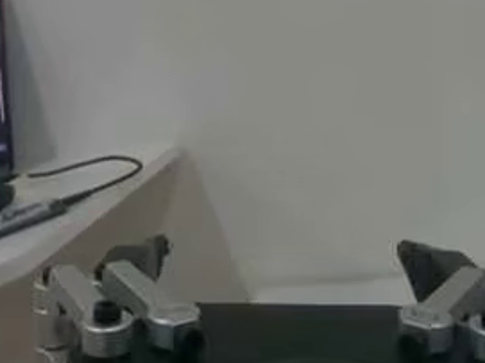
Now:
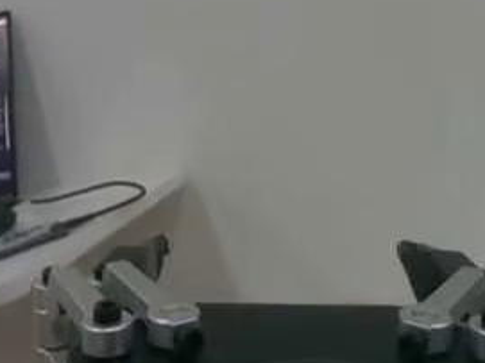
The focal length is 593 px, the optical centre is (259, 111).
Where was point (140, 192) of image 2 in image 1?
[136, 167]
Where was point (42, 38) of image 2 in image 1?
[34, 9]
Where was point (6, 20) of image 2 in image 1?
out of view
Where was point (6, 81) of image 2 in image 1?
out of view
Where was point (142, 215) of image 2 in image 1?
[138, 189]
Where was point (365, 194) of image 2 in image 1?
[360, 166]
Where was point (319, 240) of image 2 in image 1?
[314, 211]
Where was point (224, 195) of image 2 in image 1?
[220, 167]
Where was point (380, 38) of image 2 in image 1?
[376, 11]
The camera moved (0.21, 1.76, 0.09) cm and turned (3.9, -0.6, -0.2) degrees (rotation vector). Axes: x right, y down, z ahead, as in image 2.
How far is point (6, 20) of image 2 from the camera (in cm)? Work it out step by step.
Same point in image 1: out of view, so can't triangulate
Depth by eye ≈ 84.0 cm
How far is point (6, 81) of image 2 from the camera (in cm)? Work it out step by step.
Same point in image 1: out of view, so can't triangulate
Depth by eye ≈ 82.3 cm
